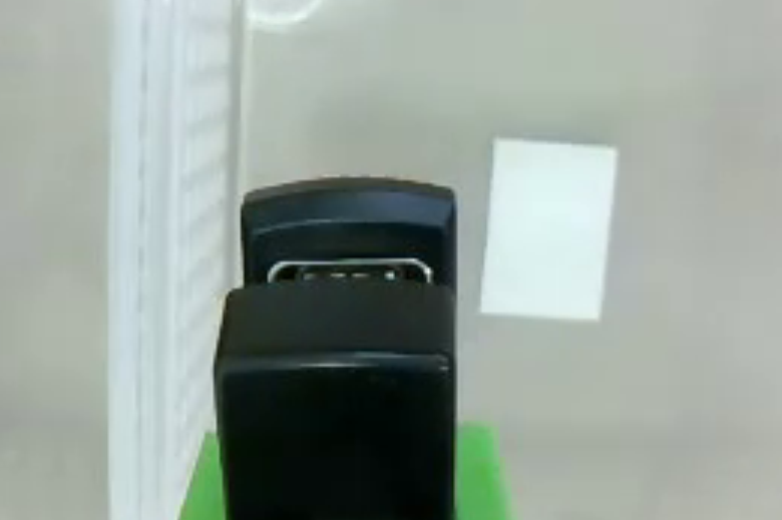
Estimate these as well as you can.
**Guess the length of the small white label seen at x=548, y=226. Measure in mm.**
49 mm

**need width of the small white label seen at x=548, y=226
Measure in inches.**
1.4 in

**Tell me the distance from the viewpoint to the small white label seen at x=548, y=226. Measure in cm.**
30.5 cm

